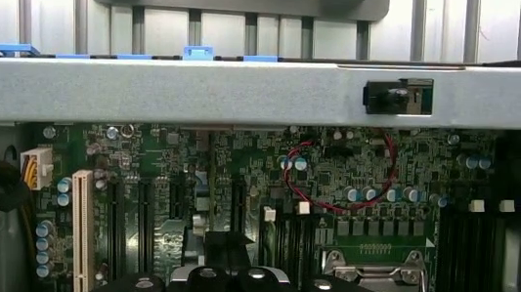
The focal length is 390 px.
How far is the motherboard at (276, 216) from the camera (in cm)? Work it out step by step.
Actual size ≈ 27.4 cm
Edge pixels: (36, 212), (439, 220)
Apparent size = √((439 - 36)² + (220 - 212)²) = 403 px
Distance from the camera = focal length × actual size / apparent size = 390 × 27.4 / 403 = 26.5 cm
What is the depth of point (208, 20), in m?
0.273
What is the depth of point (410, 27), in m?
0.275
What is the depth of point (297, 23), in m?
0.275
